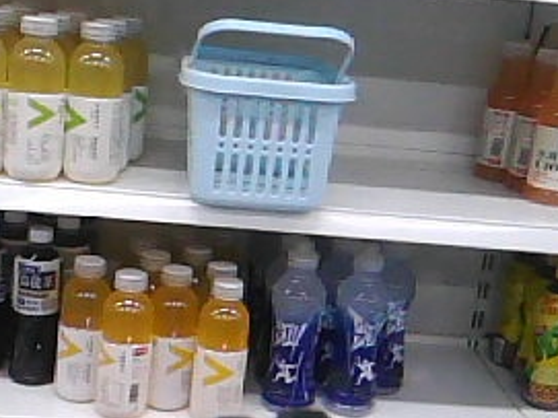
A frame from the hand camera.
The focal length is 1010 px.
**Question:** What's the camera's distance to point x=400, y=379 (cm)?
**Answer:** 142.3

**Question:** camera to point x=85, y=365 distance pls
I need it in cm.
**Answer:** 126.3

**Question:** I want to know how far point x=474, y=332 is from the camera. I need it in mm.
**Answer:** 1635

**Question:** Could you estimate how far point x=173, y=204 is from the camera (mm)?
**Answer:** 1168

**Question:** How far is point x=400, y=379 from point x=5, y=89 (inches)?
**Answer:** 26.3

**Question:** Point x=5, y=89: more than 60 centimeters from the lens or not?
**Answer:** Yep.

